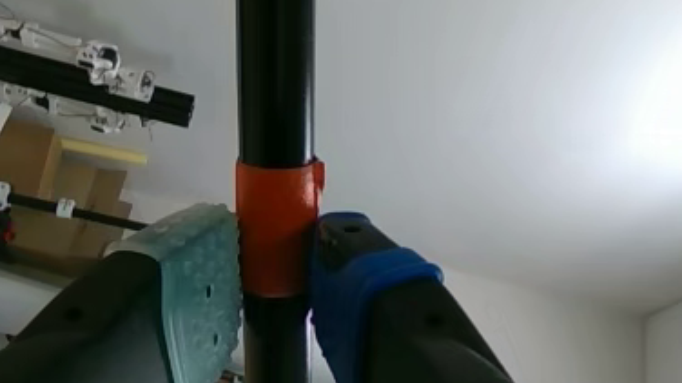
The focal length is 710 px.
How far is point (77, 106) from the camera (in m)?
1.844
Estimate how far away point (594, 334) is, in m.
2.785
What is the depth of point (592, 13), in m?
1.442
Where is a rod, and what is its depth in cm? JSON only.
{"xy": [272, 20], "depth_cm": 9.6}
